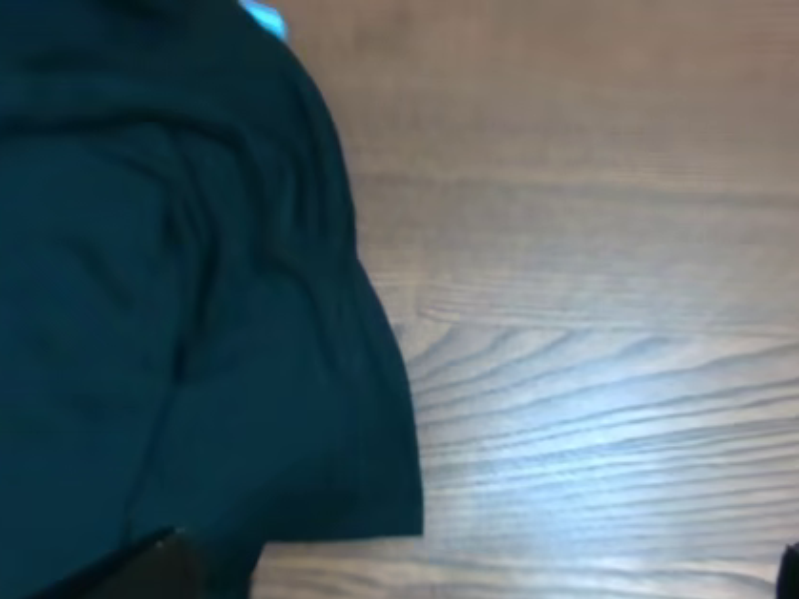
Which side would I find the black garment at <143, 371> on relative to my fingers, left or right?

left

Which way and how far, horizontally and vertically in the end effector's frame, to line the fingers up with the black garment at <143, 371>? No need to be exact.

left 7 in; down 3 in

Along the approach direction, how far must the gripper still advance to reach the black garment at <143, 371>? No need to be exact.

7 in

